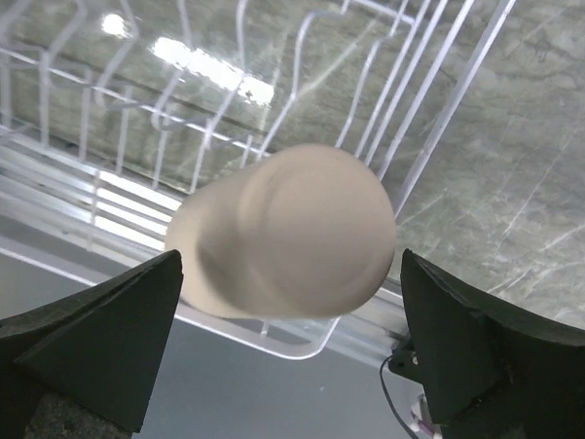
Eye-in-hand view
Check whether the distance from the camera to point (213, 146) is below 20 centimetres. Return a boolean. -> false
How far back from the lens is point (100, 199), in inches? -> Approximately 13.2 inches.
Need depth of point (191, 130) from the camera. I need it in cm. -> It's roughly 29.4 centimetres from the lens.
